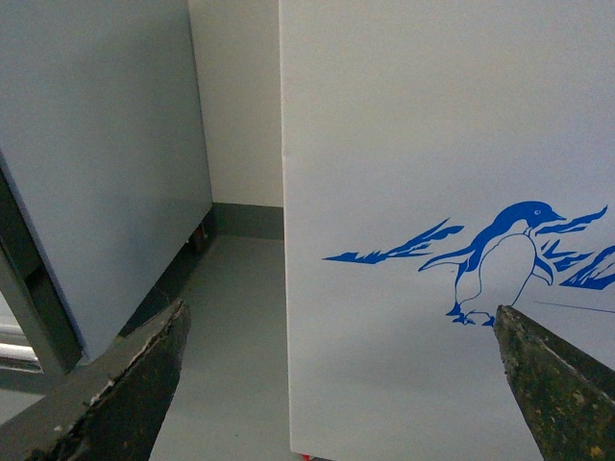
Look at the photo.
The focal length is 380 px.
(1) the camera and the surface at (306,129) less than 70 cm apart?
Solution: yep
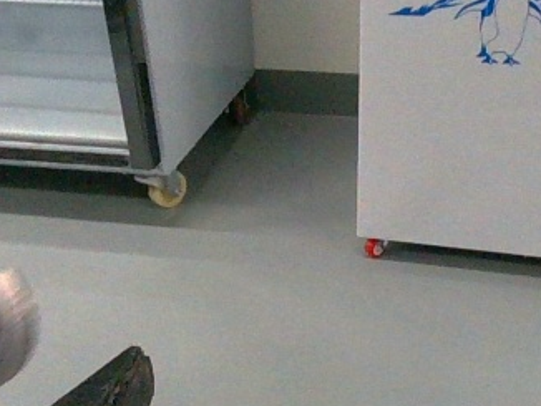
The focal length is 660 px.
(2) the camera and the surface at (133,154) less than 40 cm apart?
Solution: nope
